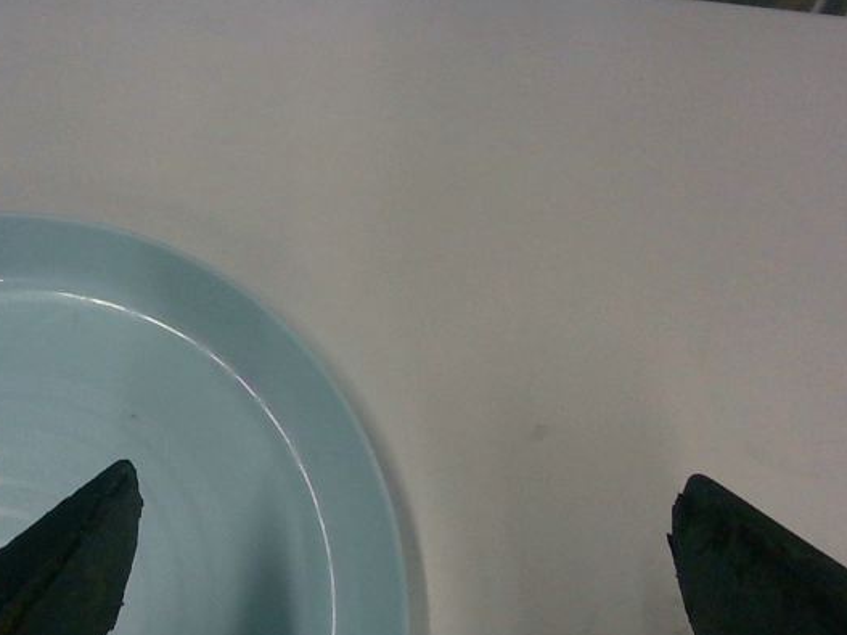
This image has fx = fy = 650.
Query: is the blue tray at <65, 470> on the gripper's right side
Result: No
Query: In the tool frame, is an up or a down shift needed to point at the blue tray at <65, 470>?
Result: Down
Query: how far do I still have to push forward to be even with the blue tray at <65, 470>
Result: 3.6 centimeters
